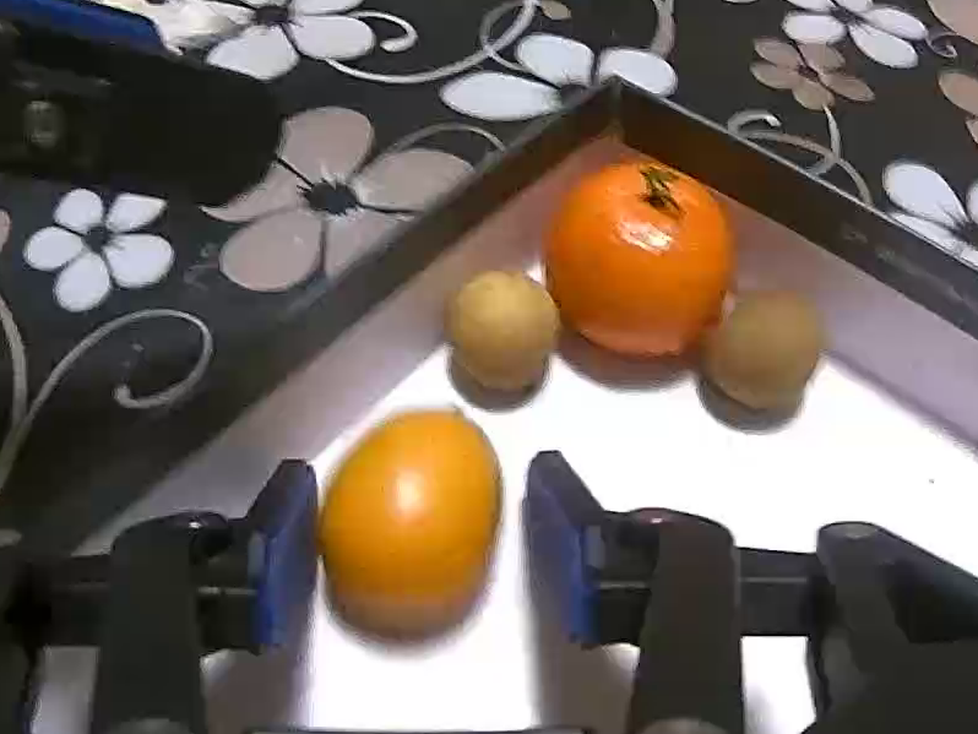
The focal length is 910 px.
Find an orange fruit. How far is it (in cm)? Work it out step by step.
Pixel: (639, 244)
Edge pixels: (609, 349), (669, 168)
Size in the image = sqrt((669 - 609)^2 + (349 - 168)^2) = 191 px
True size: about 3.9 cm
Depth = focal length * true size / size in the image = 910 * 3.9 / 191 = 18.6 cm
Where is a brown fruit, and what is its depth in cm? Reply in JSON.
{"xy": [761, 354], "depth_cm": 17.3}
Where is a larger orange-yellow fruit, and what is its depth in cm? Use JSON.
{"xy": [407, 526], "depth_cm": 12.5}
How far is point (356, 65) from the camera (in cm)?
28.3
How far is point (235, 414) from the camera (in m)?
0.159
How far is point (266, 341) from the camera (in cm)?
15.8
